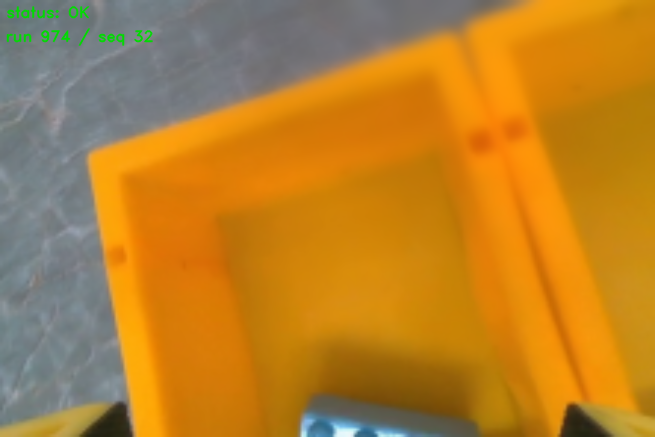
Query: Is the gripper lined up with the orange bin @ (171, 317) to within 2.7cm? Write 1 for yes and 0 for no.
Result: 0
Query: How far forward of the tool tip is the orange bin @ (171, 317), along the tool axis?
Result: roughly 6.7cm
